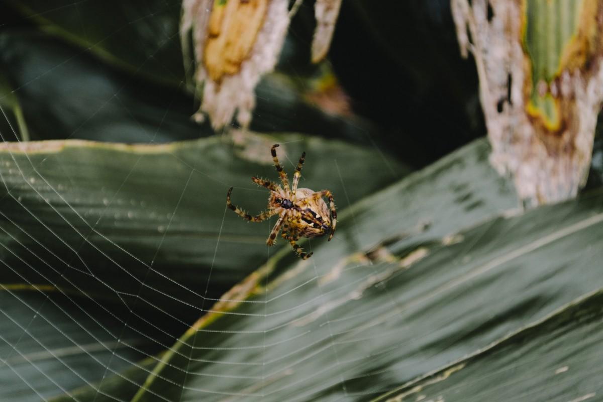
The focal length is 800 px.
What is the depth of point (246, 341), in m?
0.151
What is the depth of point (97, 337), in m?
0.152
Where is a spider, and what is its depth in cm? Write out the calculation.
Position in the image: (293, 208)
Endpoints: (251, 179), (332, 234)
Apparent size = sqrt((332 - 251)^2 + (234 - 179)^2) = 98 px
Real size: about 2.2 cm
Distance from the camera = focal length * real size / apparent size = 800 * 2.2 / 98 = 18.0 cm
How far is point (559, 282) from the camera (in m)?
0.151
